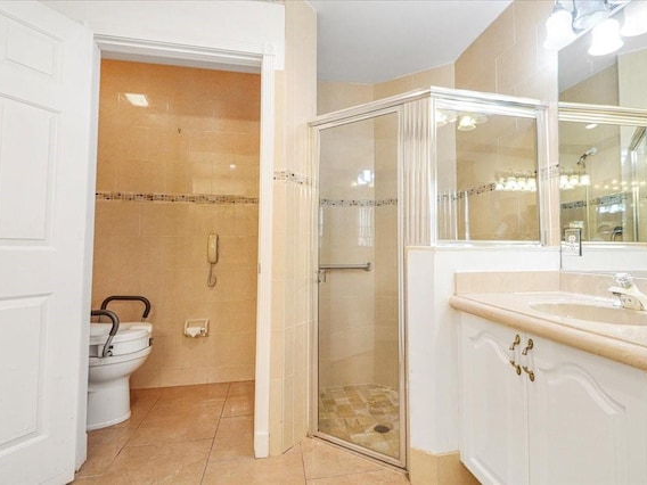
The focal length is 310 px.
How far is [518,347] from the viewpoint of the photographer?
98 centimetres

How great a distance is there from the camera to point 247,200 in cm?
263

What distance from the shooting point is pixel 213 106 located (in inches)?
104

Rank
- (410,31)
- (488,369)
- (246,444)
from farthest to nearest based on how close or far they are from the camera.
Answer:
1. (410,31)
2. (246,444)
3. (488,369)

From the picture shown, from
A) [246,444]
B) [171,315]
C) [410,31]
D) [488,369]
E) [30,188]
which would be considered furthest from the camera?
[171,315]

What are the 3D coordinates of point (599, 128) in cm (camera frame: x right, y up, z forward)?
(117, 48, 126)

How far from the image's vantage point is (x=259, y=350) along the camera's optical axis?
1.65m

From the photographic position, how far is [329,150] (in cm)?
198

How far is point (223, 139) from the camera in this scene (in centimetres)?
263

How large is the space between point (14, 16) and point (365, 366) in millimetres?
2520

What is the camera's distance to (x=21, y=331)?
4.46ft

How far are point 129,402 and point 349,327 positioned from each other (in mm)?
1502

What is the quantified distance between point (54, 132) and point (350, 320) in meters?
1.87

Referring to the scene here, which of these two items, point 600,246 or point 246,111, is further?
point 246,111

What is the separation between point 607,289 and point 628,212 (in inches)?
12.3

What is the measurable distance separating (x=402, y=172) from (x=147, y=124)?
2089 mm

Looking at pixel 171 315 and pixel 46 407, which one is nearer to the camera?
pixel 46 407

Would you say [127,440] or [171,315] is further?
[171,315]

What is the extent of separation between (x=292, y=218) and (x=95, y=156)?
3.37ft

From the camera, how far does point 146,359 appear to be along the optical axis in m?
2.27

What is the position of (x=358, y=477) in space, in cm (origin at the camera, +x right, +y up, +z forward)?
(16, -109, 144)

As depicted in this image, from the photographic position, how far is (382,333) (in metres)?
2.01

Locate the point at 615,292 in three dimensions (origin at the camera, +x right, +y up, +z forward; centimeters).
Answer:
(101, -17, 102)
